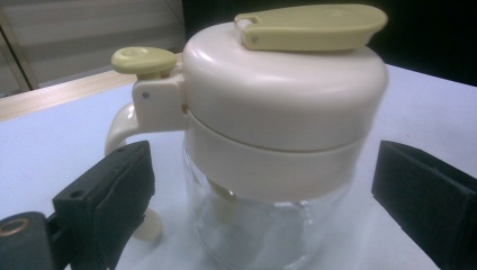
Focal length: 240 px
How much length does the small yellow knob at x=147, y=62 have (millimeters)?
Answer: about 20 mm
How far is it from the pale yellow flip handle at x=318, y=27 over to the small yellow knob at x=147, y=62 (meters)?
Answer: about 0.057 m
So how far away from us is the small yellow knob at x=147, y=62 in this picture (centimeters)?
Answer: about 8.1 cm
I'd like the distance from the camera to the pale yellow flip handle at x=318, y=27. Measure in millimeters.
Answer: about 78 mm
